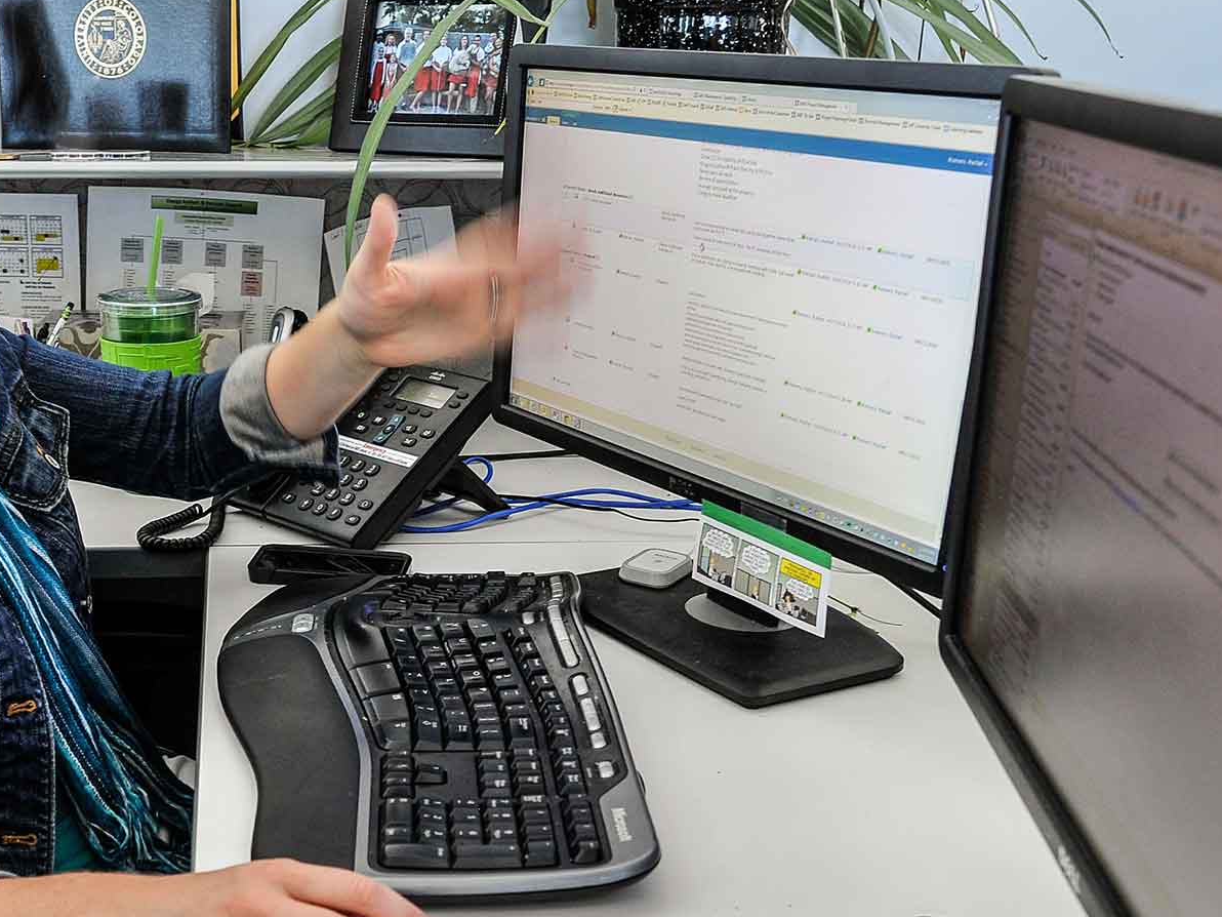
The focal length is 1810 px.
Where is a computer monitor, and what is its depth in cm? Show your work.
Location: (758, 313)
Endpoints: (716, 55), (818, 688)
Apparent size = sqrt((818 - 716)**2 + (688 - 55)**2) = 641 px
Actual size ~ 38.5 cm
Depth = focal length * actual size / apparent size = 1810 * 38.5 / 641 = 108.7 cm
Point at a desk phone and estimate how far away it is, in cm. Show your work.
Location: (383, 459)
Endpoints: (274, 522), (489, 388)
Apparent size = sqrt((489 - 274)**2 + (522 - 388)**2) = 253 px
Actual size ~ 19.2 cm
Depth = focal length * actual size / apparent size = 1810 * 19.2 / 253 = 137.4 cm
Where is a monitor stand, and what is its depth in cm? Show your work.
Location: (737, 641)
Endpoints: (580, 601), (896, 674)
Apparent size = sqrt((896 - 580)**2 + (674 - 601)**2) = 324 px
Actual size ~ 20.2 cm
Depth = focal length * actual size / apparent size = 1810 * 20.2 / 324 = 112.8 cm
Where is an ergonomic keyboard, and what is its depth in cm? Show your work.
Location: (435, 736)
Endpoints: (220, 658), (650, 816)
Apparent size = sqrt((650 - 220)**2 + (816 - 658)**2) = 458 px
Actual size ~ 25.0 cm
Depth = focal length * actual size / apparent size = 1810 * 25.0 / 458 = 98.8 cm
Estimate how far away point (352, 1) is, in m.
1.616
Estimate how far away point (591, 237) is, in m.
1.195
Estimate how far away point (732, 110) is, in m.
1.076
